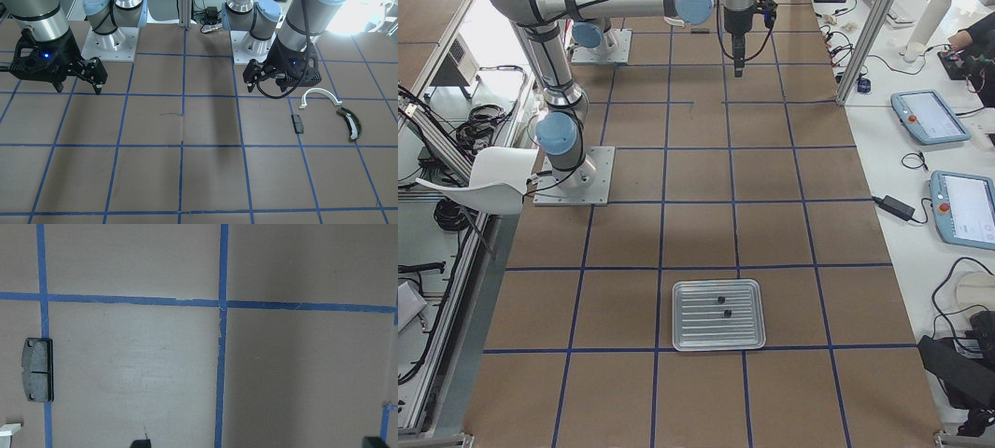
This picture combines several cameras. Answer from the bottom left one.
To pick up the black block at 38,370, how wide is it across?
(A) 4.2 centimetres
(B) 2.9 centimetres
(A) 4.2 centimetres

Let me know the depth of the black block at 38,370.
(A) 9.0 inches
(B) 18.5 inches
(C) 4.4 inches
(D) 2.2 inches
(B) 18.5 inches

